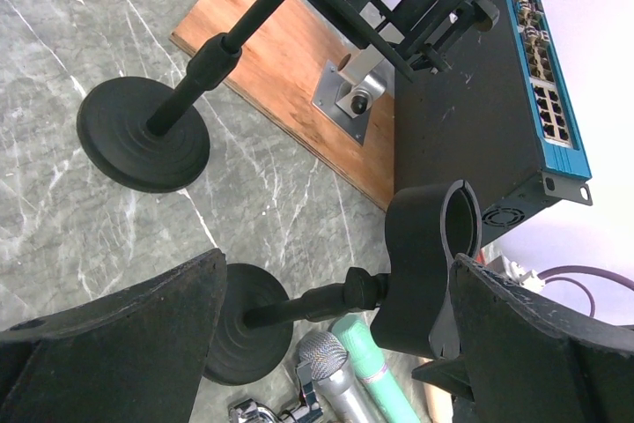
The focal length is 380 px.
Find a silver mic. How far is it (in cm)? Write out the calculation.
Pixel: (321, 348)
Opposite edges: (318, 390), (353, 372)
Span in pixels = √((353 - 318)² + (390 - 372)²) = 39 px
True span ≈ 3.8 cm
Distance = focal length · true span / span in pixels = 380 · 3.8 / 39 = 37.0 cm
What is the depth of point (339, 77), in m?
0.560
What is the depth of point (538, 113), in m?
0.302
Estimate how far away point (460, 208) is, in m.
0.223
